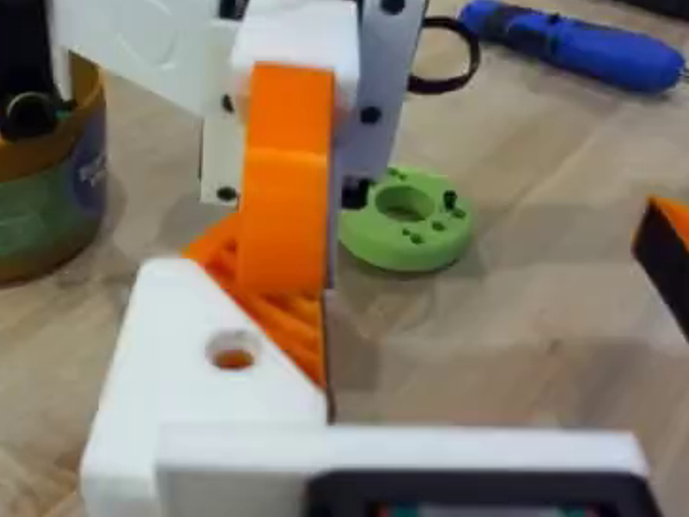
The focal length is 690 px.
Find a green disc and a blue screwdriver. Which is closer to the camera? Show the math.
Green disc: at (405, 232), depth ~ 41.6 cm
Blue screwdriver: at (619, 57), depth ~ 59.5 cm
Compare the depths: 41.6 < 59.5
Closer to the camera: green disc
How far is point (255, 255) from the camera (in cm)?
14.5
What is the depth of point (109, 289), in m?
0.398
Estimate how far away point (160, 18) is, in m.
0.258
